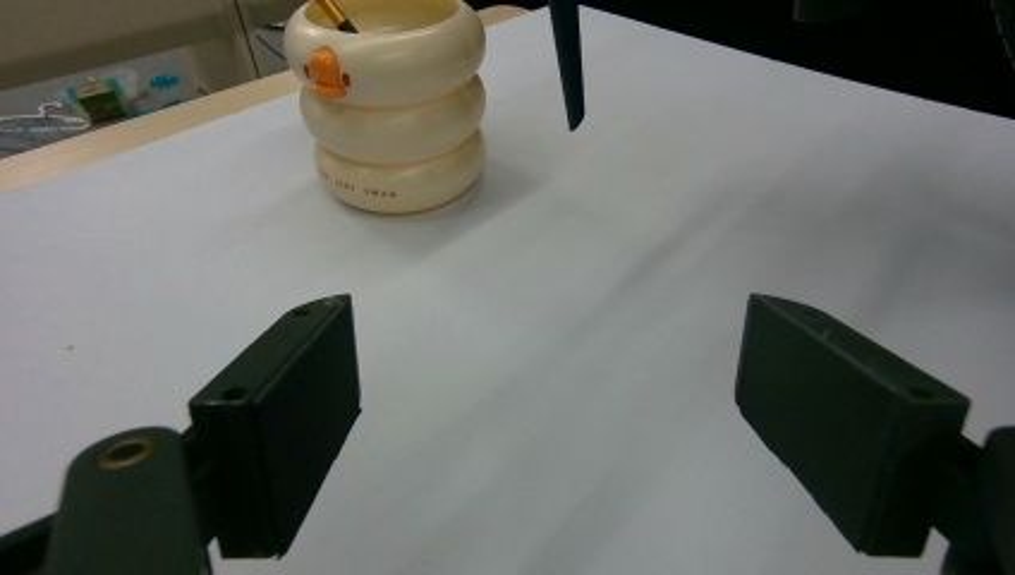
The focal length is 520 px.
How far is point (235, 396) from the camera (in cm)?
6.6
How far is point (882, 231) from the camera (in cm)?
29.9
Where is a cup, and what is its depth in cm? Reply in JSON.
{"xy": [389, 101], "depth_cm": 24.7}
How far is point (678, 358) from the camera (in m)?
0.231
